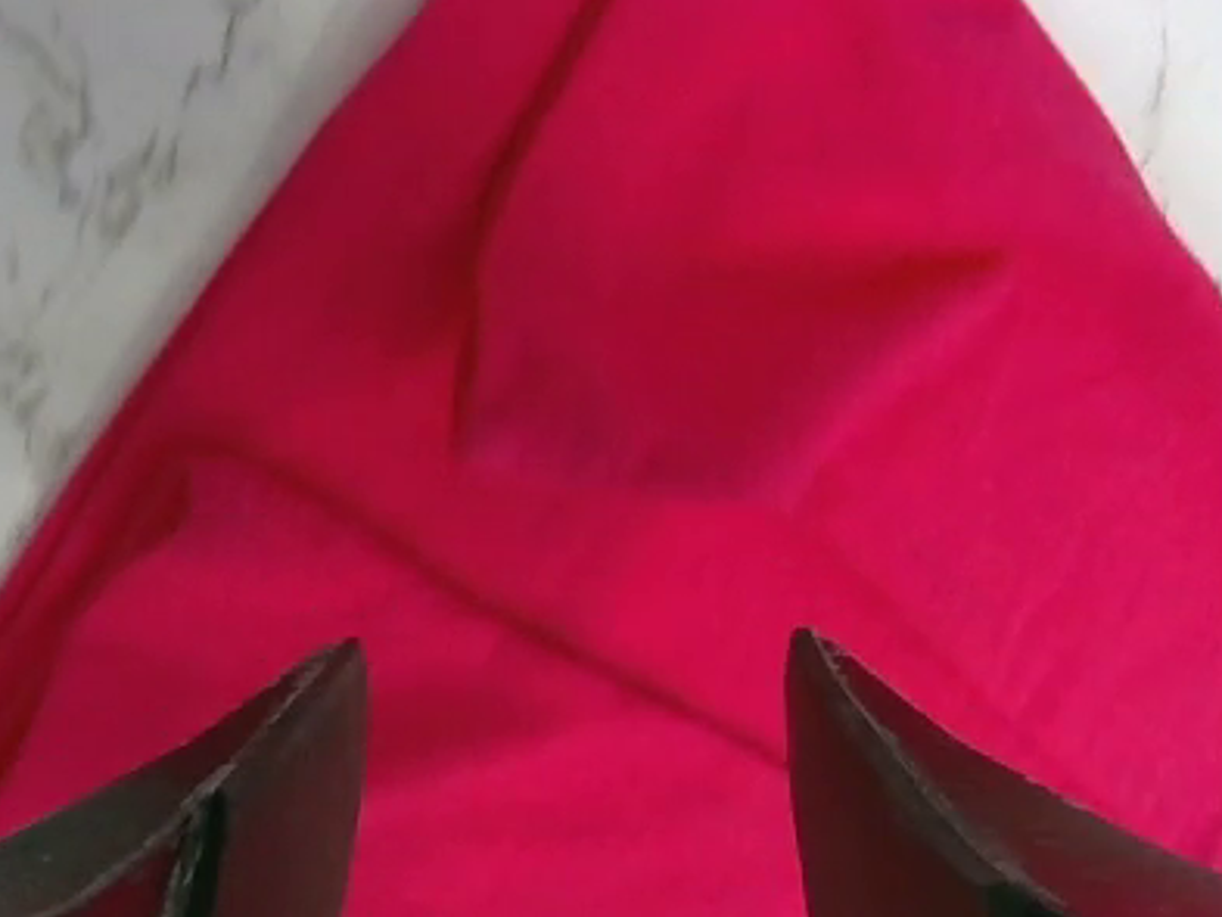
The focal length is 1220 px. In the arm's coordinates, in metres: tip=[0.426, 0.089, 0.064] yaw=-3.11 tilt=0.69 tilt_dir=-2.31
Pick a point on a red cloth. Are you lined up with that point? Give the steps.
Red cloth: pixel (722, 293)
Spot straight below the gripper: (413, 532)
Gap right in the image ≈ 0.056 m
Gap up in the image ≈ 0.031 m
Image right, in the arm's axes = (cos(yaw), sin(yaw)) = (cos(-3.11), sin(-3.11)) = (-1.000, -0.032)
Image up, in the arm's axes = (-sin(yaw), cos(yaw)) = (0.032, -1.000)
Move = gap right · image right + gap up · image up = 0.056 · (-1.000, -0.032) + 0.031 · (0.032, -1.000) = (-0.055, -0.033) m
New position = tip + move = (0.426, 0.089) + (-0.055, -0.033) = (0.371, 0.056) m
Length of the move = √((-0.055)² + (-0.033)²) = 0.064 m
Lined up (within 0.02 m)? 0.064 ≥ 0.02, so no
